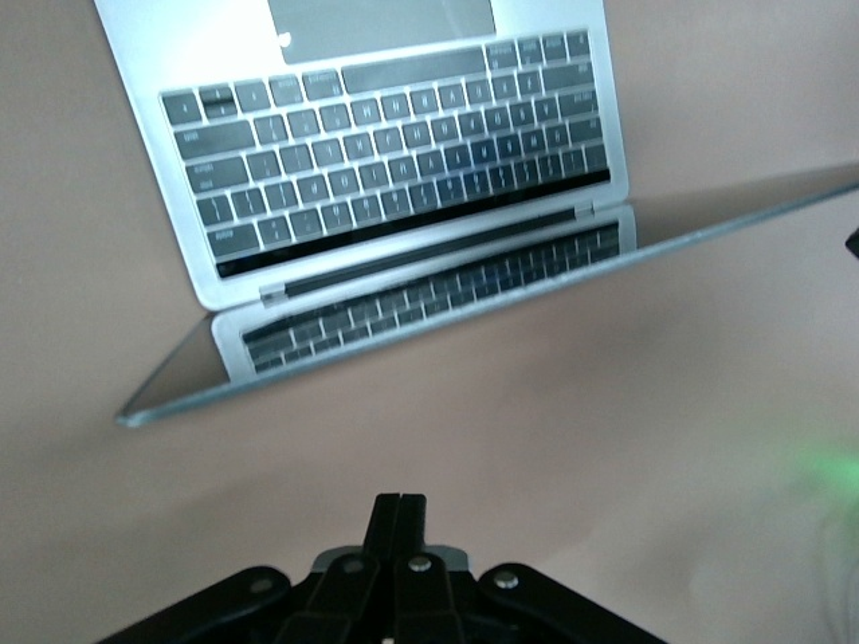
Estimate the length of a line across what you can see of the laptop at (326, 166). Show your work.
Actual size: about 30.1 cm
Endpoints: (161, 190), (618, 126)
Size in pixels = sqrt((618 - 161)^2 + (190 - 126)^2) = 461 px
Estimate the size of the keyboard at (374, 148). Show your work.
Actual size: about 27.2 cm
Endpoints: (189, 186), (597, 104)
Size in pixels = sqrt((597 - 189)^2 + (186 - 104)^2) = 416 px
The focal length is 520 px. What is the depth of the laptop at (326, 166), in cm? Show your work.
Distance from the camera = focal length * actual size / size in pixels = 520 * 30.1 / 461 = 34.0 cm
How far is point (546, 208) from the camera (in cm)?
36.2
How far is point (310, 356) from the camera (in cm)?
32.3
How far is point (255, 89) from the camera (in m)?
0.29
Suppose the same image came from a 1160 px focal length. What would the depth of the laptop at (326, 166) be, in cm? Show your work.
Distance from the camera = focal length * actual size / size in pixels = 1160 * 30.1 / 461 = 75.7 cm
